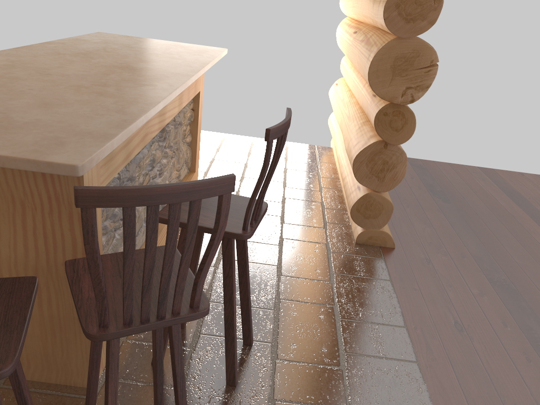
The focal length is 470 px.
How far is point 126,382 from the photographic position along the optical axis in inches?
88.4

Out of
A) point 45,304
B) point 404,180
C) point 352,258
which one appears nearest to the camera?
point 45,304

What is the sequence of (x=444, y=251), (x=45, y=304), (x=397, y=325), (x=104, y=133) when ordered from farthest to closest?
(x=444, y=251) > (x=397, y=325) > (x=45, y=304) > (x=104, y=133)

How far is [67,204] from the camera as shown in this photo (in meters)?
1.80

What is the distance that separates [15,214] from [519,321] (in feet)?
9.93

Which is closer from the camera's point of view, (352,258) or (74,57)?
(74,57)

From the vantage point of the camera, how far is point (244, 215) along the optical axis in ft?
6.89

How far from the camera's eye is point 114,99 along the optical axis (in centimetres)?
210

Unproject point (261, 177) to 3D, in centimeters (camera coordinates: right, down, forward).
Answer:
(-3, -10, 183)

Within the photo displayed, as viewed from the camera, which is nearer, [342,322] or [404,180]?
[342,322]

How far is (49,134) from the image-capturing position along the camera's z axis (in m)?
1.57

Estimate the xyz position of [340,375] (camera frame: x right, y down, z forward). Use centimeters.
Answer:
(37, 91, 245)

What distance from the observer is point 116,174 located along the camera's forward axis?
2.11 m

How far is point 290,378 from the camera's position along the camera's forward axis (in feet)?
7.85

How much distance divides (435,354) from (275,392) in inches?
39.7

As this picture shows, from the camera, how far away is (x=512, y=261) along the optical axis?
12.6 feet

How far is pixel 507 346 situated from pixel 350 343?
3.25ft

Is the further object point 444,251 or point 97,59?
point 444,251

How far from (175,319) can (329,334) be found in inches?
60.4

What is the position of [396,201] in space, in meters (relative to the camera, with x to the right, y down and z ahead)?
(1.29, -0.01, 4.75)

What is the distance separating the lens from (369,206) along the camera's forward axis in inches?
145

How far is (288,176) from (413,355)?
2687mm

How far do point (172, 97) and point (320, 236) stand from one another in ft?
6.30
